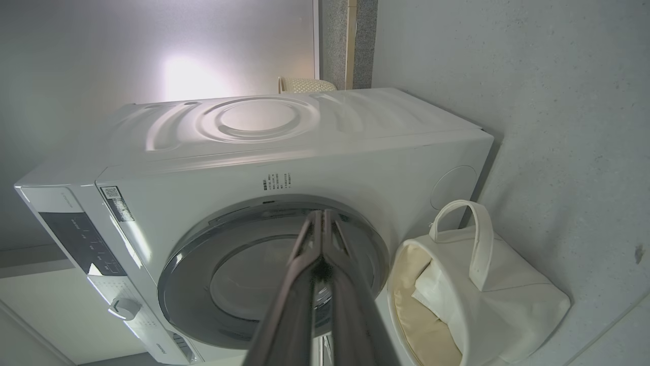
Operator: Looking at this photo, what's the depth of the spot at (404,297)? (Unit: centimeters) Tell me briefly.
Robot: It's about 58.1 cm away.
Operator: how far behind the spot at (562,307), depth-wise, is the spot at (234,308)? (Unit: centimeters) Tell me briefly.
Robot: I'd say 19.1 cm.
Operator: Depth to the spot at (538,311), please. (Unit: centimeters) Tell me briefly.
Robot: Around 37.1 cm.
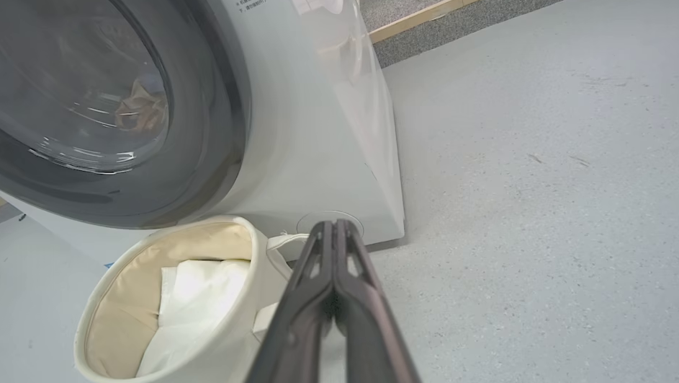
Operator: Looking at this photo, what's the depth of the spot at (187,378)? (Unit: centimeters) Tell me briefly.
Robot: It's about 39.6 cm away.
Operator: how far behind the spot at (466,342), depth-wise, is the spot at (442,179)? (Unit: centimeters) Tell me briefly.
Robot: I'd say 21.5 cm.
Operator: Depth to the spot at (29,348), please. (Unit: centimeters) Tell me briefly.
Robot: Around 92.5 cm.
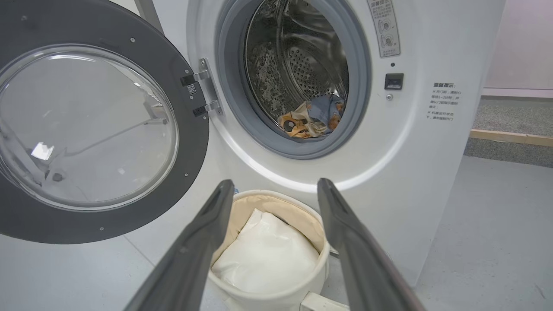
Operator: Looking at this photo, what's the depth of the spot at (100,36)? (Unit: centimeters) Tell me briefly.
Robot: It's about 36.4 cm away.
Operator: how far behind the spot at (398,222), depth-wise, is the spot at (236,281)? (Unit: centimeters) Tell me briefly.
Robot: I'd say 8.5 cm.
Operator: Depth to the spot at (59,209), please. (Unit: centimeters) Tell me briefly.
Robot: Around 37.9 cm.
